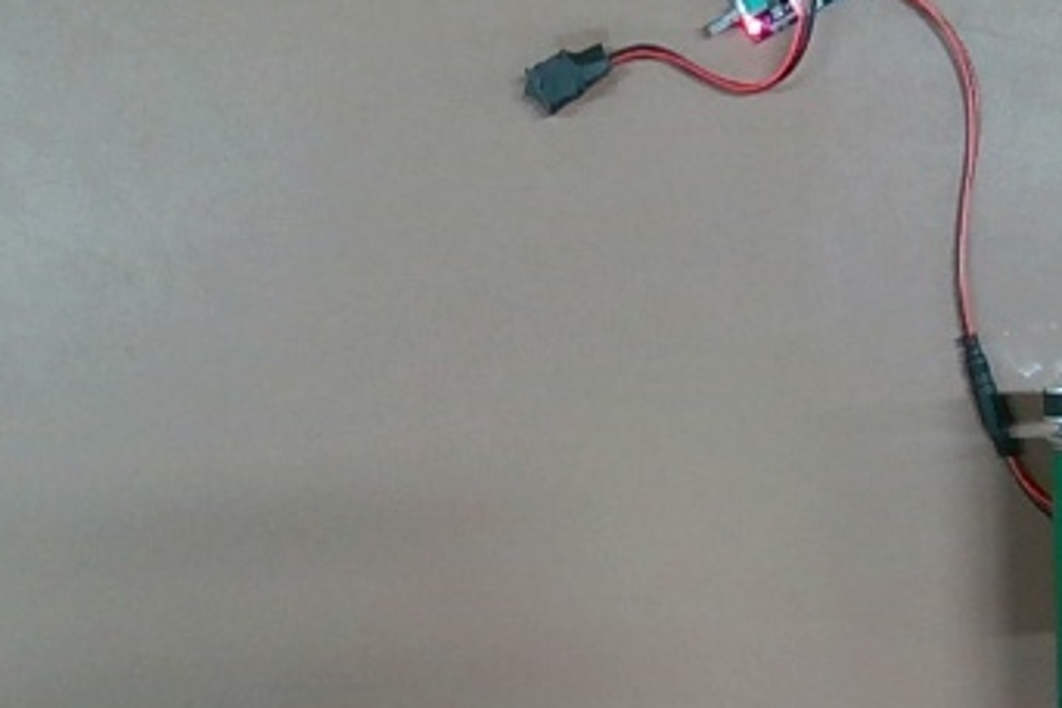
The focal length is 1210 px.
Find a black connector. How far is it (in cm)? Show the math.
Position in the image: (557, 82)
Endpoints: (530, 95), (608, 56)
Size in the image = √((608 - 530)² + (95 - 56)²) = 87 px
Actual size ≈ 3.8 cm
Distance from the camera = focal length × actual size / size in the image = 1210 × 3.8 / 87 = 52.9 cm
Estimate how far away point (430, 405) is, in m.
0.567
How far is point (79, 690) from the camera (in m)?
0.594
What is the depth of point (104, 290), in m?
0.560
